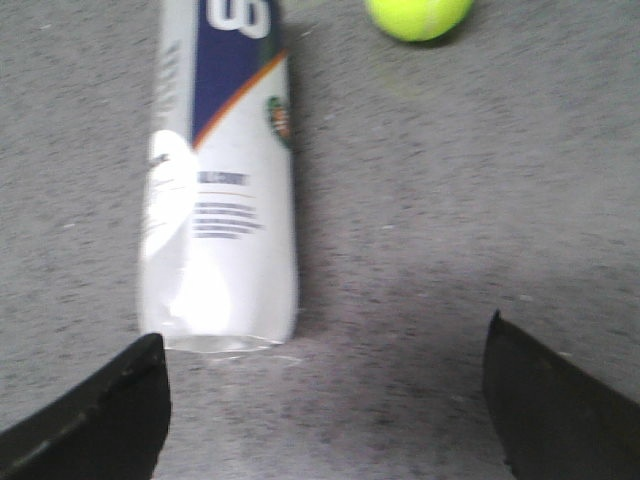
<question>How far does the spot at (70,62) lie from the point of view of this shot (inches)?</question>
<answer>About 14.2 inches</answer>
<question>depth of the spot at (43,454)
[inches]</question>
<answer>About 2.7 inches</answer>
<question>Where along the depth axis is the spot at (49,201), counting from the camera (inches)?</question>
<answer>About 12.5 inches</answer>
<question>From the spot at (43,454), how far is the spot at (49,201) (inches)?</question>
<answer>About 11.3 inches</answer>
